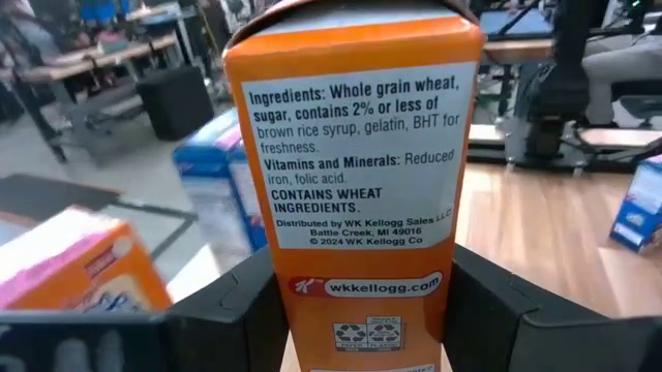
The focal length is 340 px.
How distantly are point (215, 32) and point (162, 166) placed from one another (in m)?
2.49

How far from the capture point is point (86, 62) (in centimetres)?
271.3

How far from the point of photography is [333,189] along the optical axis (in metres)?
0.06

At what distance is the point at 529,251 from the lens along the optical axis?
0.46m

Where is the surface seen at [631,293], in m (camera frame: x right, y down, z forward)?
(0.346, 0.123, 0.385)

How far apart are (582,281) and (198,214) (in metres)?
0.45

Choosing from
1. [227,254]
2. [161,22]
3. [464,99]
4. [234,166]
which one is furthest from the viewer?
[161,22]

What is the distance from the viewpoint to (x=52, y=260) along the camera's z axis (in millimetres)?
136

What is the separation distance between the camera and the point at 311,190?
0.07m

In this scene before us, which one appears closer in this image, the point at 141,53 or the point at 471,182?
the point at 471,182

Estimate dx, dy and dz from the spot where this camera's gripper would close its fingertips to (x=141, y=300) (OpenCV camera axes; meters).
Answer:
(-0.109, 0.039, 0.062)

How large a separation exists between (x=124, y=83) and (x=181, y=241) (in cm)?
224.4

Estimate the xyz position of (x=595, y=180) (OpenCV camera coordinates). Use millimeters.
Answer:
(449, -14, 568)

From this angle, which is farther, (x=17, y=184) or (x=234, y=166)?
(x=17, y=184)

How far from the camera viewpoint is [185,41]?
3801 mm

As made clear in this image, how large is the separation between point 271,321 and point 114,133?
169.22 inches

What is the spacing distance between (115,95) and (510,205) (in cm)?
349.1

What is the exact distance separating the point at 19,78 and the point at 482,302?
3.83 m

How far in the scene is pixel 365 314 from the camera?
3.16 inches

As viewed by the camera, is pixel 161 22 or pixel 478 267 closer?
pixel 478 267

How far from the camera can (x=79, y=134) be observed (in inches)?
112.23

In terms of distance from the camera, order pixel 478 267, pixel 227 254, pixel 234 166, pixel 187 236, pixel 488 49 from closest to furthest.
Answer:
pixel 478 267 → pixel 234 166 → pixel 227 254 → pixel 488 49 → pixel 187 236

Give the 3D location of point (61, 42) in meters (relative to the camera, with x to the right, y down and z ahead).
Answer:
(-2.378, -1.277, 2.902)

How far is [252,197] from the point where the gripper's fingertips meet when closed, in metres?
0.13

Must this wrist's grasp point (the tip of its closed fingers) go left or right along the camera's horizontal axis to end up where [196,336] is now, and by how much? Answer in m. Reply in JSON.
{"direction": "left", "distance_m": 0.028}

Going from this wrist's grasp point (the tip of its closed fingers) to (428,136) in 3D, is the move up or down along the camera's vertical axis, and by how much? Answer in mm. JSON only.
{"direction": "up", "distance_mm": 28}

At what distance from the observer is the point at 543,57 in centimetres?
139.1
